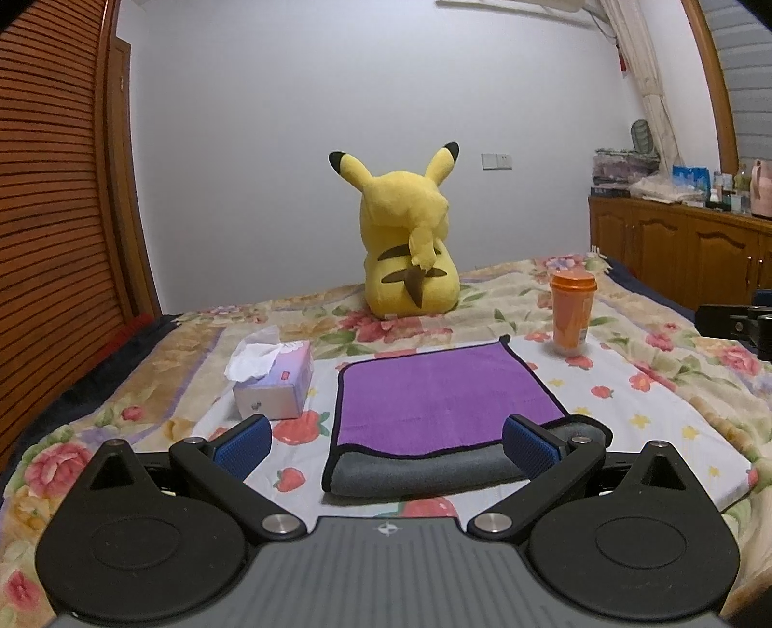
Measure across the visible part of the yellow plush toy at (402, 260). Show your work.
Real size ≈ 34.7 cm
Edge pixels: (395, 171), (407, 315)
Size in the image = √((407 - 395)² + (315 - 171)²) = 144 px
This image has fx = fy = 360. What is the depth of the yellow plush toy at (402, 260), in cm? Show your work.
Depth = focal length · real size / size in the image = 360 · 34.7 / 144 = 86.8 cm
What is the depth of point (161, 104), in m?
1.367
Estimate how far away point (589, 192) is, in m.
1.777
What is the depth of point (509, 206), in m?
1.801
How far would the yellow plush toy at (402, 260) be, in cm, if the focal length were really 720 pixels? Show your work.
Depth = focal length · real size / size in the image = 720 · 34.7 / 144 = 173.5 cm
